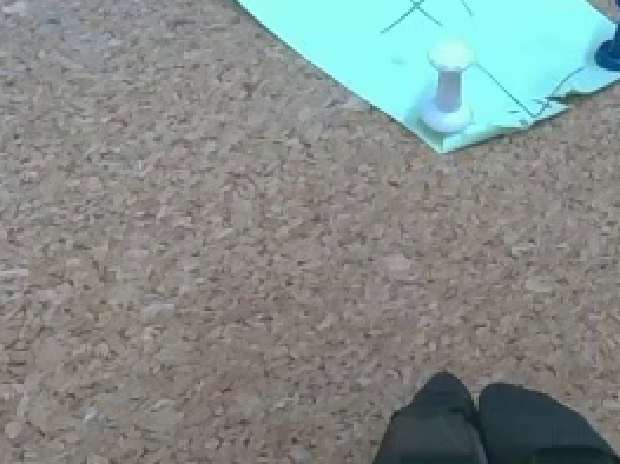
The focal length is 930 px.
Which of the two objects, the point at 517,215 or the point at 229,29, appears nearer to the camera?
the point at 517,215

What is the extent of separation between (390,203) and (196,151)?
0.097 feet

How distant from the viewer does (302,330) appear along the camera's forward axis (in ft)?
0.378

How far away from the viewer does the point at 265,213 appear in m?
0.130

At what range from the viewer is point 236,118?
0.145m

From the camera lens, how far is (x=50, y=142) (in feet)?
0.460

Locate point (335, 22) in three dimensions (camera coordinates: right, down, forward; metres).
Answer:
(0.005, -0.036, 0.165)

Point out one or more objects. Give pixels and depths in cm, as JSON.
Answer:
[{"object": "cork board", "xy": [3, 356], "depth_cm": 11.1}, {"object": "white pushpin", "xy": [451, 88], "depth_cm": 13.8}]

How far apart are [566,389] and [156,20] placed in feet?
0.315

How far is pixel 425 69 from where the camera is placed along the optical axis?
15.6 cm

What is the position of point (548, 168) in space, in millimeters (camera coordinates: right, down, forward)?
(36, -10, 139)

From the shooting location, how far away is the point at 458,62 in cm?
13.4

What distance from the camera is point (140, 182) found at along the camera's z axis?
0.135m

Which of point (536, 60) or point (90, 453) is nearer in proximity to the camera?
point (90, 453)

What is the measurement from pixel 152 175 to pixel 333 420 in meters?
0.049

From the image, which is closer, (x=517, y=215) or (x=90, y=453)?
(x=90, y=453)

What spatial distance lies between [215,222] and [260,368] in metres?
0.026

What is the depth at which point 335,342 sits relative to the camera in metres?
0.114
